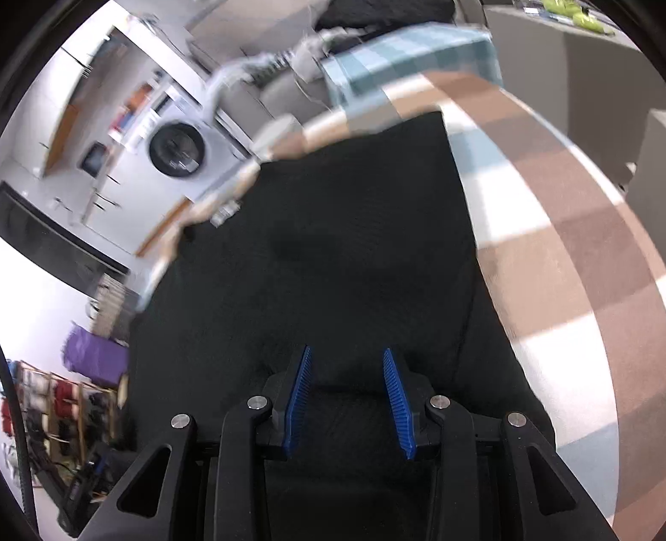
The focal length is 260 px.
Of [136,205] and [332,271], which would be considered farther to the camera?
[136,205]

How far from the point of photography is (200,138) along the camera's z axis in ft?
5.168

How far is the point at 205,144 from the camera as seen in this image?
162.8 centimetres

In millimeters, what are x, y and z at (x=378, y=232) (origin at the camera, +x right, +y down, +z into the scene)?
(35, -30, 204)

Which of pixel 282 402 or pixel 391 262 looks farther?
pixel 391 262

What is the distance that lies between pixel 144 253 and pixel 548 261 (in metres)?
3.278

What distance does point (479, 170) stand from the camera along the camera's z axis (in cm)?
22.0

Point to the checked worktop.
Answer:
(569, 234)

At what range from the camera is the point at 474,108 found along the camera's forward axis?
27.0 cm

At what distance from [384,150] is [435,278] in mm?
157

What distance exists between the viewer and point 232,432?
6.2 centimetres

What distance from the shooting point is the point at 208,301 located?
296 mm

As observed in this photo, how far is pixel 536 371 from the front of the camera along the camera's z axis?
0.116 m

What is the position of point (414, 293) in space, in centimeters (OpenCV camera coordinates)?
(5.4, 1.5, 16.7)

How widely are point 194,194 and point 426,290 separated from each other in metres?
2.318

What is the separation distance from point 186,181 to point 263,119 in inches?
35.67

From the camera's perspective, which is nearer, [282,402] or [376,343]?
[282,402]

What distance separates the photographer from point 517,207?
18.1 centimetres
